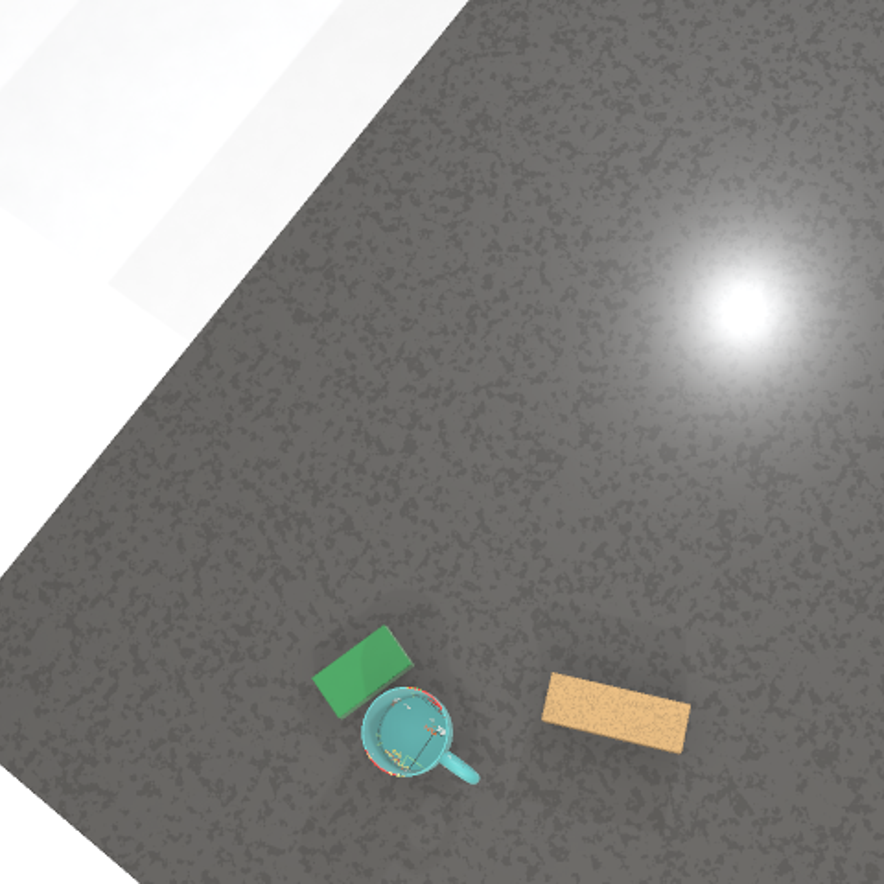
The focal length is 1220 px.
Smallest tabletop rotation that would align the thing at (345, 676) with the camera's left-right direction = 35 degrees
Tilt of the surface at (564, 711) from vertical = 90 degrees
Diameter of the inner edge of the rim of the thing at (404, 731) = 0.071 m
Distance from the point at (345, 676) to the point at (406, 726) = 0.070 m
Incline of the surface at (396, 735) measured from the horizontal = 0 degrees
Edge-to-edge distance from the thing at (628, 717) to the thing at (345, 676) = 0.125 m
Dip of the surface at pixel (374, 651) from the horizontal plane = 0 degrees
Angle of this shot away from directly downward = 17 degrees
